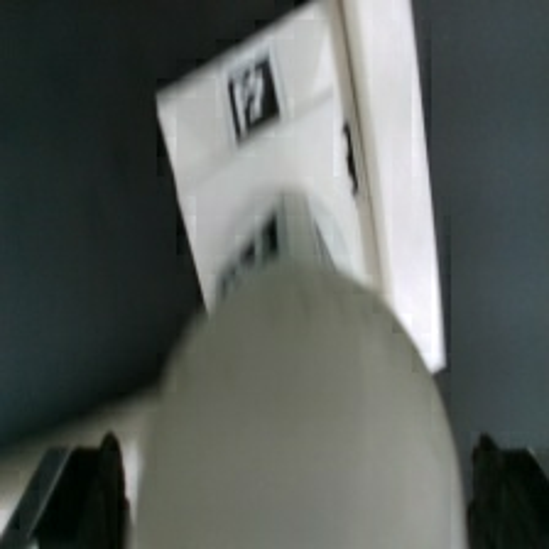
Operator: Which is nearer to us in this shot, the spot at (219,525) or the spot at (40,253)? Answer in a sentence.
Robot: Of the spot at (219,525) and the spot at (40,253), the lower depth value goes to the spot at (219,525).
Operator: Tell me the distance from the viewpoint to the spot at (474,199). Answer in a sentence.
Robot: Measured from the camera, the spot at (474,199) is 20.0 centimeters away.
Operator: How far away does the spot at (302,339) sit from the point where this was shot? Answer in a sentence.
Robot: Along the camera's viewing axis, the spot at (302,339) is 7.2 centimeters out.
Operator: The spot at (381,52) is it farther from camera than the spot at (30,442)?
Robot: No
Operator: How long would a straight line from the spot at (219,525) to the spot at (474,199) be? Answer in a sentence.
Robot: The actual distance between the spot at (219,525) and the spot at (474,199) is close to 18.0 centimeters.
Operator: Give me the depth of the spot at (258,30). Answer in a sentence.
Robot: The distance between the lens and the spot at (258,30) is 17.8 centimeters.
